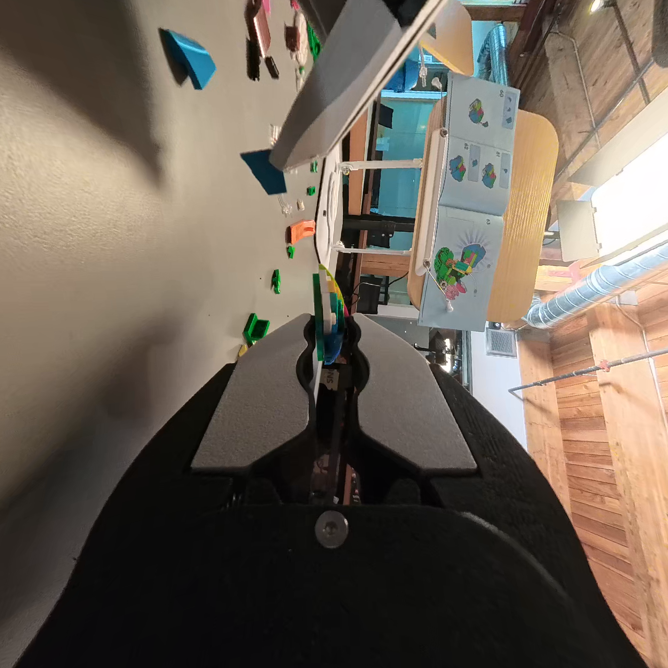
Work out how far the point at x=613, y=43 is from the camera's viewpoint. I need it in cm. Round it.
325 centimetres
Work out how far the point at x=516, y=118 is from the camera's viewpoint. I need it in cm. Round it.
45 centimetres
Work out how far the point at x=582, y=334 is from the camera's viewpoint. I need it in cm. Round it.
329 centimetres
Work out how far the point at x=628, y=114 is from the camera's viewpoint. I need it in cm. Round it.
297 centimetres
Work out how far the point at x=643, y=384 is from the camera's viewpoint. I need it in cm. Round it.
243 centimetres
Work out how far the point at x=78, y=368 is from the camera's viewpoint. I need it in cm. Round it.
7 centimetres
